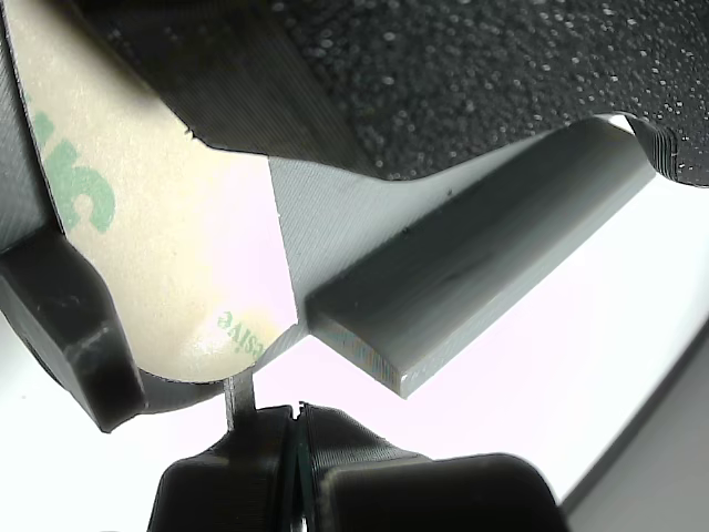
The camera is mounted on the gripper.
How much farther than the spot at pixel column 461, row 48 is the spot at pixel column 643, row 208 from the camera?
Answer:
34 cm.
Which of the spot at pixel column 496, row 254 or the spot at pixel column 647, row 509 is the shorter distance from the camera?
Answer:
The spot at pixel column 496, row 254.
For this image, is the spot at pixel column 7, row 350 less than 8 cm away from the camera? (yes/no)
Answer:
No.
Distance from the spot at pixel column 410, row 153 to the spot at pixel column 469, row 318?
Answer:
6 cm.
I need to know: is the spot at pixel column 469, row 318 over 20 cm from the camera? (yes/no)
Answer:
No.
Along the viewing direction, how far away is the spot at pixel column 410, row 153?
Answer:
7 cm.
